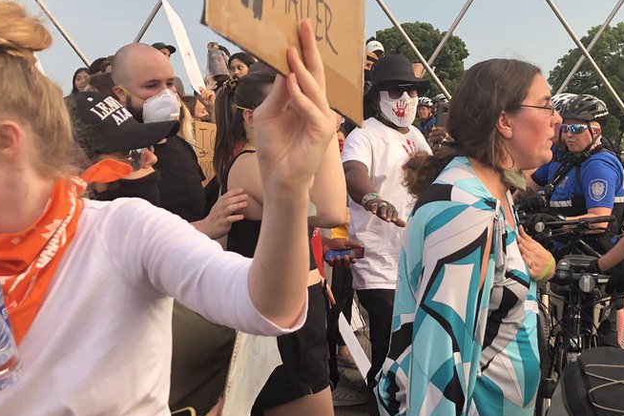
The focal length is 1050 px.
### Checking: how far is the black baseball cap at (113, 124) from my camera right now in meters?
2.12

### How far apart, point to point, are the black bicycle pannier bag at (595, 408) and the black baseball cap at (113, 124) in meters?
1.14

